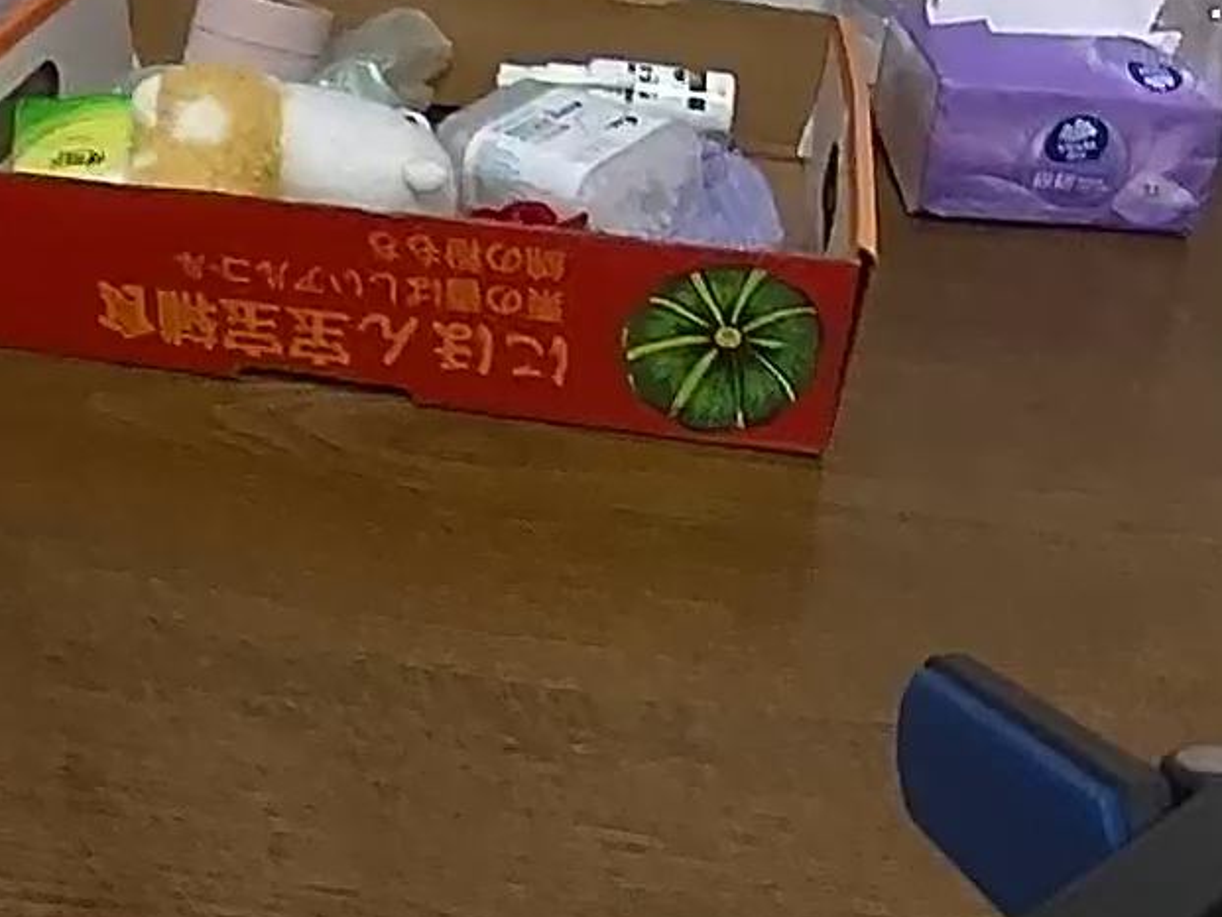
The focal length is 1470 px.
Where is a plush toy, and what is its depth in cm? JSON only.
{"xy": [211, 128], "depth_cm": 50.4}
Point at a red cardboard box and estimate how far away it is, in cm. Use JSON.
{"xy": [463, 313], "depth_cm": 44.7}
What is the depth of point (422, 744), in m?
0.347
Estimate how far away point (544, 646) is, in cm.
37.8
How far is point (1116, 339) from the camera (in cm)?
51.5
